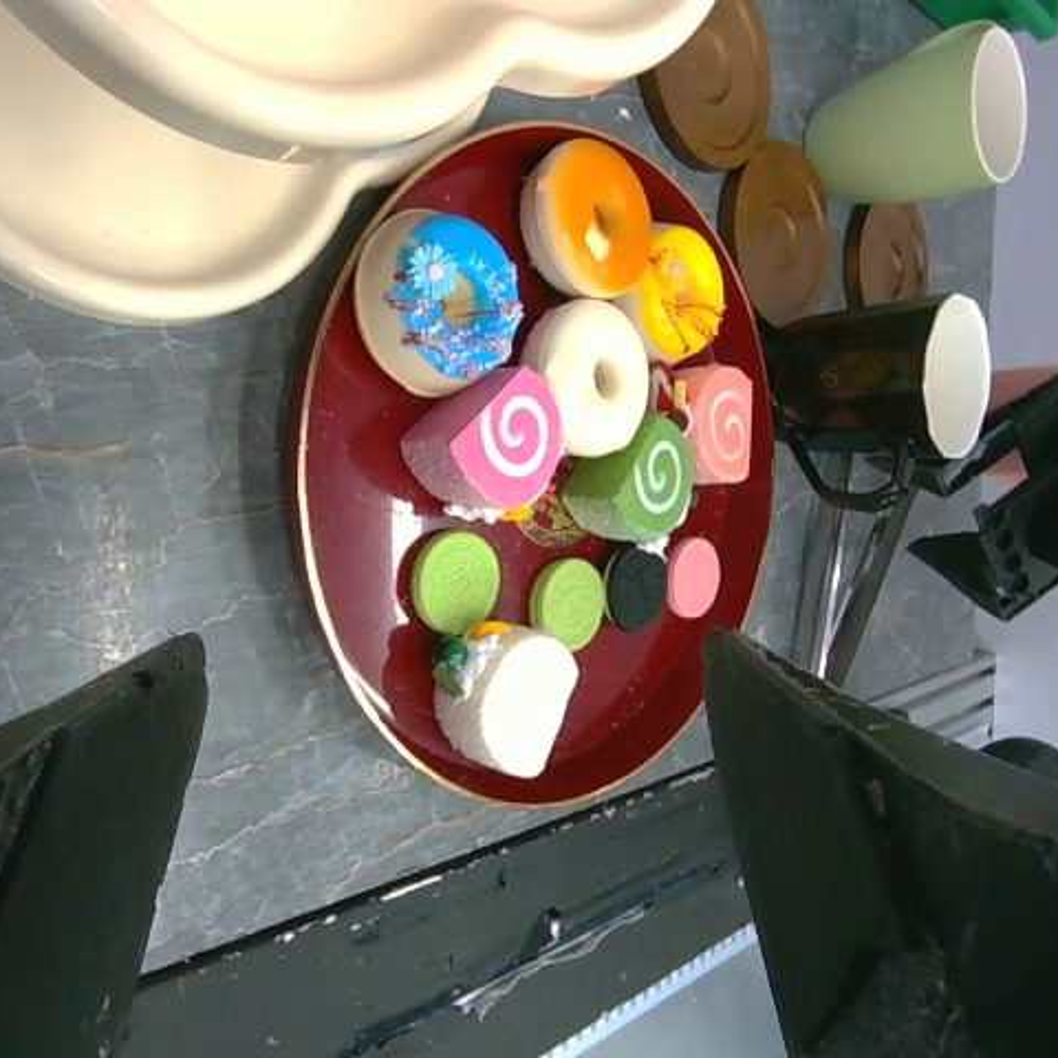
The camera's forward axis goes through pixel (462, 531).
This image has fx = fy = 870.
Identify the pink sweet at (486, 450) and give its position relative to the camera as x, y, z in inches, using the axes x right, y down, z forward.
[0.3, -1.2, 13.1]
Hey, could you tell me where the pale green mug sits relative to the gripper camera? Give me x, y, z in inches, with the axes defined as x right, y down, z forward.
[10.2, -8.8, 18.5]
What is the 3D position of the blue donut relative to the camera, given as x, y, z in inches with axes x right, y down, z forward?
[-0.2, -4.1, 12.3]
